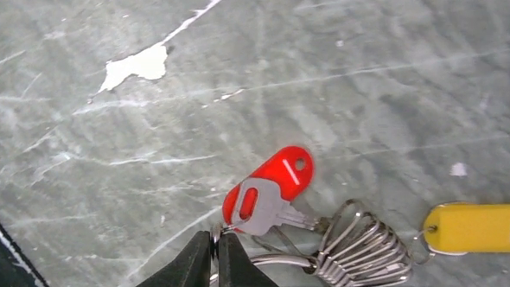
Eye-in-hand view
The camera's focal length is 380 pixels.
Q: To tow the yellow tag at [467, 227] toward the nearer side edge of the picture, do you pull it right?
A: yes
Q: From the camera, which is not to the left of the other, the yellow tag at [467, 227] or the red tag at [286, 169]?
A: the yellow tag
